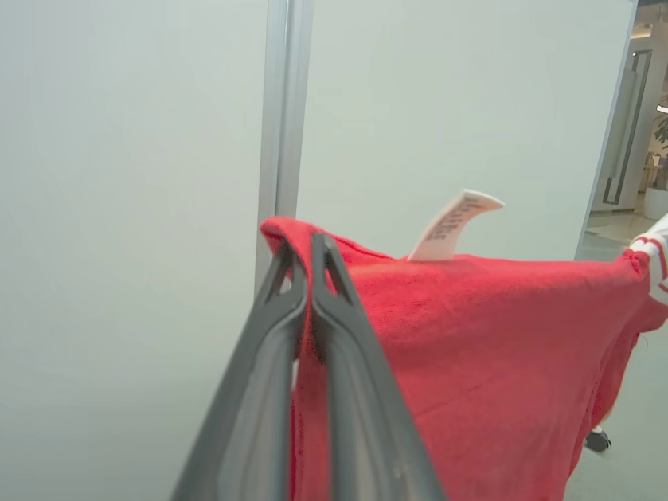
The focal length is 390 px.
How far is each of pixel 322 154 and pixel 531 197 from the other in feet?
2.00

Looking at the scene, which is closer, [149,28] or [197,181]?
[149,28]

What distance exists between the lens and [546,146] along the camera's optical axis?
0.94 m

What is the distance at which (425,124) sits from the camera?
28.39 inches

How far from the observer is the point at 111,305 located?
500 millimetres

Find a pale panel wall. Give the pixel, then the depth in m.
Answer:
[21,189], 0.397 m

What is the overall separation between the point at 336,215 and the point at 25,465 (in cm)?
59.5

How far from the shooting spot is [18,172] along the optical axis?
0.39m

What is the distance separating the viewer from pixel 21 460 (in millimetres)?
492

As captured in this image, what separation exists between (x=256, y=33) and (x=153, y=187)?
0.25 meters

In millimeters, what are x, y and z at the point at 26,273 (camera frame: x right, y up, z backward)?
(-372, -30, -427)

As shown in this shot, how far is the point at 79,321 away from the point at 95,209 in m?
0.15

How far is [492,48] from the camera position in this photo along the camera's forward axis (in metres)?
0.75

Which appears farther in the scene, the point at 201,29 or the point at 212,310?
the point at 212,310

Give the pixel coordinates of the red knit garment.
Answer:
(482, 349)

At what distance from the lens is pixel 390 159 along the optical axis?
0.70 metres

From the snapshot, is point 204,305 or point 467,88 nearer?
point 204,305

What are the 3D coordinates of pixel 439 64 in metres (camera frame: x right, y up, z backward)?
(0.188, 0.333, -0.691)

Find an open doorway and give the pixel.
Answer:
[650, 133]

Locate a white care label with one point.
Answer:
[455, 225]

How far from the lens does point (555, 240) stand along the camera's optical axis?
1.10 metres
